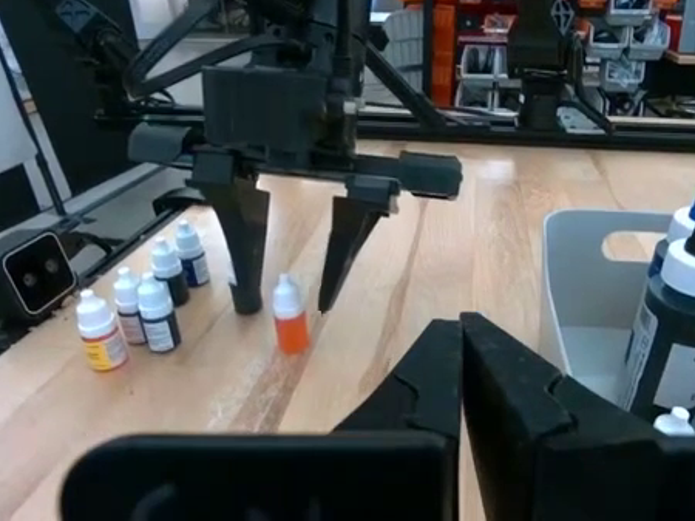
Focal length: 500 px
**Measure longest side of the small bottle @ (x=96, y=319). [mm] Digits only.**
48

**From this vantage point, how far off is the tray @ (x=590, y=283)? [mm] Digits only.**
304

